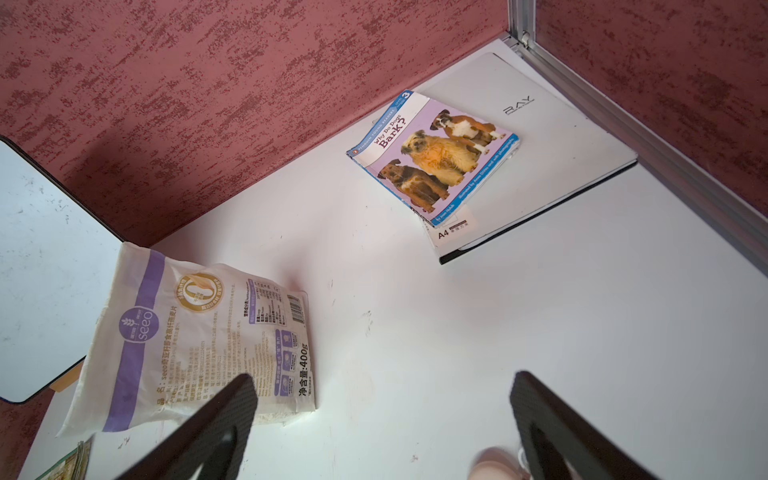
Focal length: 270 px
tool tip to the dog book near (430, 151), in tool frame
Reply in plain English.
Answer:
0.072 metres right, 0.014 metres up and 0.344 metres forward to reach the dog book near (430, 151).
Estimate the distance between the fingertips and the white pouch. Tell me briefly.
Answer:
approx 0.248 metres
